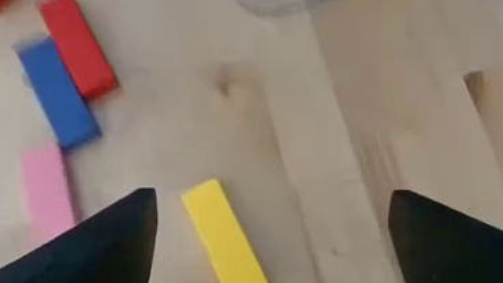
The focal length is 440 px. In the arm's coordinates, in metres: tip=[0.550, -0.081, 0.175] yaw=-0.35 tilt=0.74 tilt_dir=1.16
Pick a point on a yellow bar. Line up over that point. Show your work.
Yellow bar: pixel (226, 244)
Spot straight below the gripper: (237, 275)
Error right in the image ≈ -0.007 m
Error up in the image ≈ 0.018 m
Image right, in the arm's axes = (cos(yaw), sin(yaw)) = (cos(-0.35), sin(-0.35)) = (0.939, -0.343)
Image up, in the arm's axes = (-sin(yaw), cos(yaw)) = (0.343, 0.939)
Move = error right × image right + error up × image up = -0.007 × (0.939, -0.343) + 0.018 × (0.343, 0.939) = (0.000, 0.019) m
Target = tip + move = (0.550, -0.081) + (0.000, 0.019) = (0.550, -0.062) m
Distance to move = √(0.000² + 0.019²) = 0.019 m
Lined up before moving (within 0.02 m)? 0.019 < 0.02, so yes
